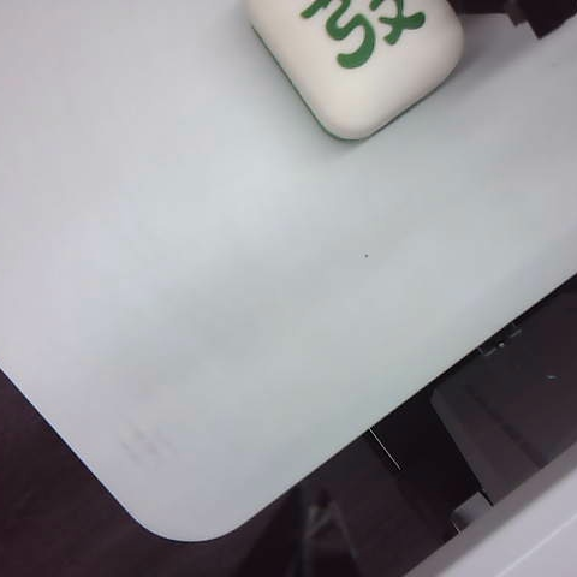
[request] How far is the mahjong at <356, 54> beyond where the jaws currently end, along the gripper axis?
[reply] 23 cm
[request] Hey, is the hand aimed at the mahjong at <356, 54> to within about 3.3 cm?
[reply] nope
